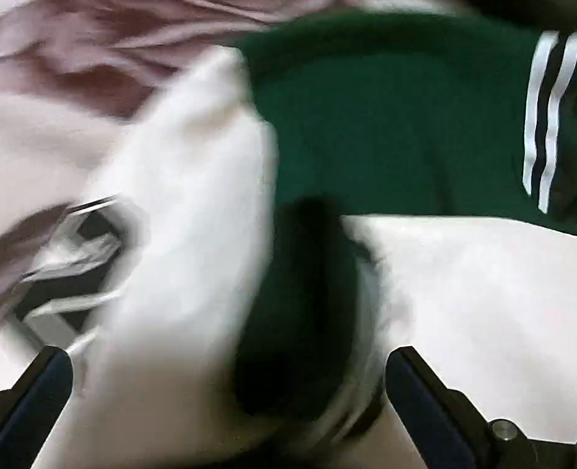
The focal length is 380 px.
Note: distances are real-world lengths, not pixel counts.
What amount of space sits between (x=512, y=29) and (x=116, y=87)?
31.4 centimetres

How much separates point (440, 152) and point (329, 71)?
0.089 m

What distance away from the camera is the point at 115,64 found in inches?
10.59

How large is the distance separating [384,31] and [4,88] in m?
0.324

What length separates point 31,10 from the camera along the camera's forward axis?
31.2 cm

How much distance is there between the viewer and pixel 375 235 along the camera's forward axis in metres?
0.196

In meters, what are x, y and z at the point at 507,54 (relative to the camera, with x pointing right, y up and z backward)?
(0.168, 0.130, -0.226)

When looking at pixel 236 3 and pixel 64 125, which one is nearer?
pixel 64 125

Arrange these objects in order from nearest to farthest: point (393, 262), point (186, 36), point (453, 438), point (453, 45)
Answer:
point (453, 438)
point (393, 262)
point (453, 45)
point (186, 36)

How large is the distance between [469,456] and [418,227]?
0.147 m

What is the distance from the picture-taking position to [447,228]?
20.1 cm

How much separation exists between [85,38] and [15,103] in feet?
0.300

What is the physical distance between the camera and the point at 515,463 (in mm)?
59

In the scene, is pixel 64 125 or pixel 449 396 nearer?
pixel 449 396

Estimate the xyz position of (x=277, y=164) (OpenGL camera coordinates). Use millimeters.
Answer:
(-6, 38, -207)

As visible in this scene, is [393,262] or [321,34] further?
[321,34]

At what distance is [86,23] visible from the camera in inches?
11.55

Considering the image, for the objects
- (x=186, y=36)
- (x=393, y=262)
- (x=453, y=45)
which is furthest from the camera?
(x=186, y=36)

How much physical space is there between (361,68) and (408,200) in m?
0.098

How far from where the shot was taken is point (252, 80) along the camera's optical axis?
22.8 cm

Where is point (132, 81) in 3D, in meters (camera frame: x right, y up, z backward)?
(-0.118, 0.120, -0.261)

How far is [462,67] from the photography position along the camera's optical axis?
237 mm

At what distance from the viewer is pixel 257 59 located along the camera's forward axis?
0.767 feet
